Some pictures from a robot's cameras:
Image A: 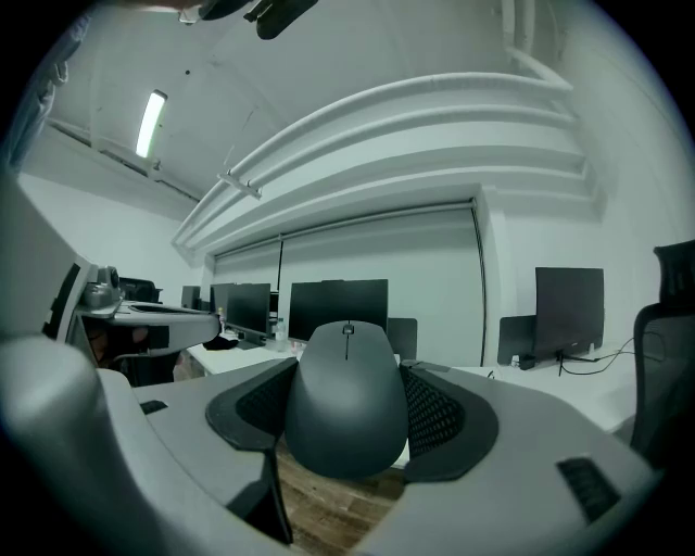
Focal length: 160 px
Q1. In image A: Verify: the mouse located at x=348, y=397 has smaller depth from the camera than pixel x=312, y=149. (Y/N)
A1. Y.

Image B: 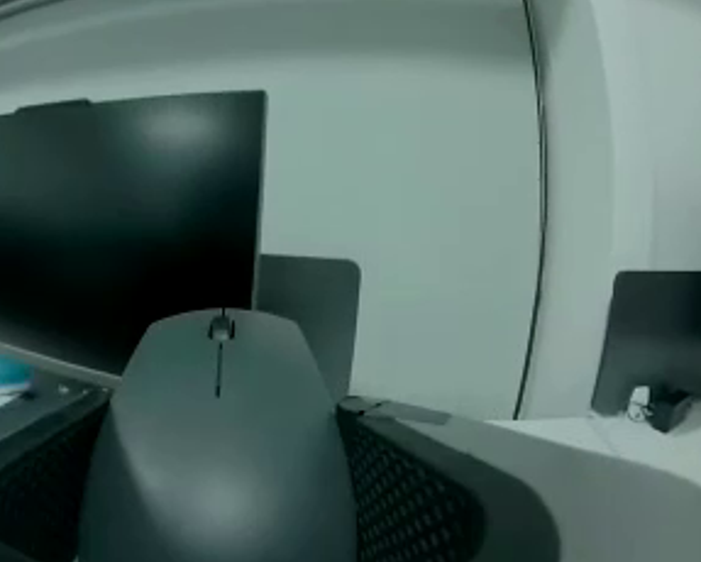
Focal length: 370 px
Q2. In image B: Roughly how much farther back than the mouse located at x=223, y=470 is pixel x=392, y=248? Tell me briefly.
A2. 721 mm farther.

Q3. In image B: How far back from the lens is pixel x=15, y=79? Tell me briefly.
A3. 645 mm from the camera.

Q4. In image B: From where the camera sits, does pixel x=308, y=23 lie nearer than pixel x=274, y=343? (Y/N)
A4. N.

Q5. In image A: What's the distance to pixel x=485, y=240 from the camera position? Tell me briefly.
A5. 783 mm or so.

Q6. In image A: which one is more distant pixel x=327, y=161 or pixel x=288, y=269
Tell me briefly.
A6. I think pixel x=288, y=269.

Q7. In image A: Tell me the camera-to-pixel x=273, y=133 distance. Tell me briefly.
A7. It's about 1540 mm away.

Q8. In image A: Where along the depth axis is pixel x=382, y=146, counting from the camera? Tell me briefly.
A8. Estimated at 905 mm.

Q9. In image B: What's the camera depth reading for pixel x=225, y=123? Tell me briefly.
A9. That's 299 mm.

